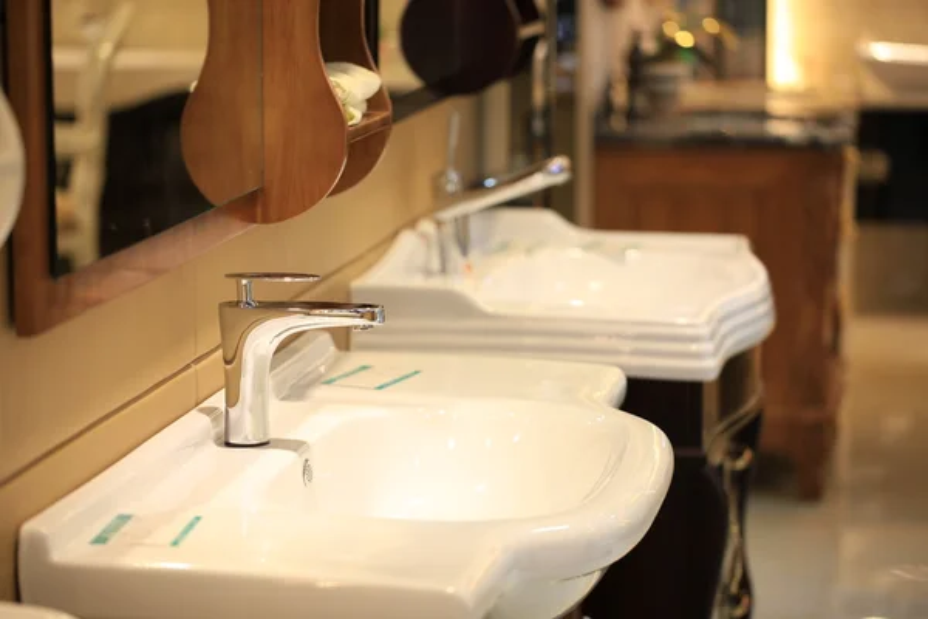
How long is the chrome faucet near (x=262, y=342)? -> 0.19 m
Need the farther of the dark wood cabinet near (x=786, y=248) and the chrome faucet near (x=262, y=342) from the camera. -> The dark wood cabinet
